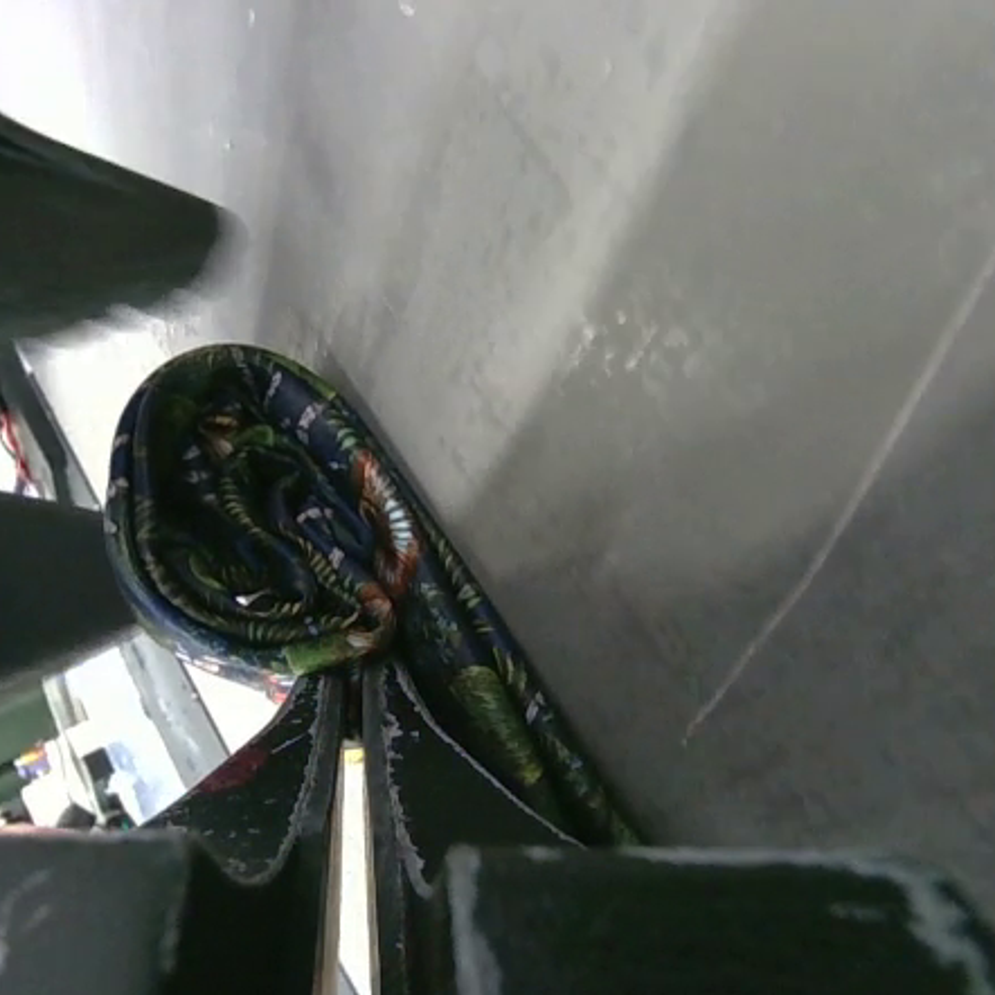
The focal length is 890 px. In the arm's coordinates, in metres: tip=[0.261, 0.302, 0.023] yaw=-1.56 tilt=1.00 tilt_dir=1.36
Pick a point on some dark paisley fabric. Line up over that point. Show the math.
Dark paisley fabric: pixel (273, 545)
Spot straight below the gripper: (411, 642)
Error right in the image ≈ -0.010 m
Error up in the image ≈ 0.024 m
Image right, in the arm's axes = (cos(yaw), sin(yaw)) = (cos(-1.56), sin(-1.56)) = (0.011, -1.000)
Image up, in the arm's axes = (-sin(yaw), cos(yaw)) = (1.000, 0.011)
Move = error right × image right + error up × image up = -0.010 × (0.011, -1.000) + 0.024 × (1.000, 0.011) = (0.024, 0.010) m
Target = tip + move = (0.261, 0.302) + (0.024, 0.010) = (0.285, 0.312) m
Length of the move = √(0.024² + 0.010²) = 0.026 m
Lined up to begin with (within 0.02 m)? 0.026 ≥ 0.02, so no
